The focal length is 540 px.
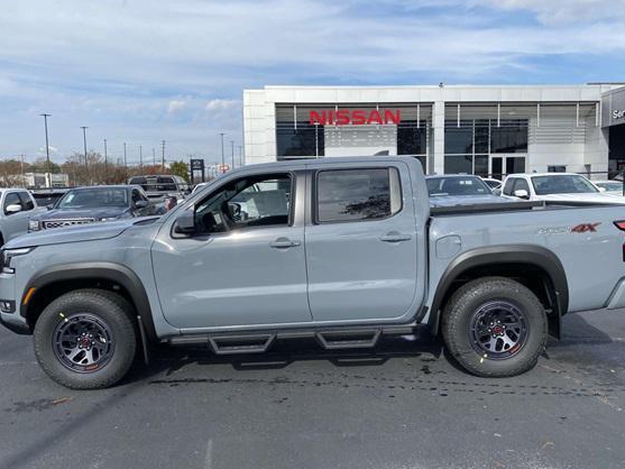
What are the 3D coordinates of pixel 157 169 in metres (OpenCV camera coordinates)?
(-21.39, -8.92, 75.08)

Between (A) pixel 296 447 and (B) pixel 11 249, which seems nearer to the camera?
(A) pixel 296 447

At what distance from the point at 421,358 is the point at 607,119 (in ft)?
93.9

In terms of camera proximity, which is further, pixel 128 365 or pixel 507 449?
pixel 128 365

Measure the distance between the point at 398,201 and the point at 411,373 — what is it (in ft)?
5.06

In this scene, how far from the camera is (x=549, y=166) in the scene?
3053 cm

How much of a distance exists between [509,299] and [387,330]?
3.45 feet

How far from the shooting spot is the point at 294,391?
4.47 m

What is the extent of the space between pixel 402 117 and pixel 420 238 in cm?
2653

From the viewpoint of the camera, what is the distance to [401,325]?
4.50m

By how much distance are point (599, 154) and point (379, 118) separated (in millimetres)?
12456

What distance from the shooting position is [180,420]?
13.1 feet

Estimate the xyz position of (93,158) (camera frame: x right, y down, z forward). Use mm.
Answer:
(-25790, -8935, 64187)

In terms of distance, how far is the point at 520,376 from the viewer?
4.62 metres

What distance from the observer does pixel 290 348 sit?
5528 mm

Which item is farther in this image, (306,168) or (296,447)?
(306,168)

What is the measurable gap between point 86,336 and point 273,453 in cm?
206

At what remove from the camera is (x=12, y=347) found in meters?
5.89

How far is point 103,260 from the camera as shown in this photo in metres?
4.38

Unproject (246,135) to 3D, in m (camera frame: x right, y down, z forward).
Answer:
(-3.47, -5.21, 28.41)

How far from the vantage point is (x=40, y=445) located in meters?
3.67
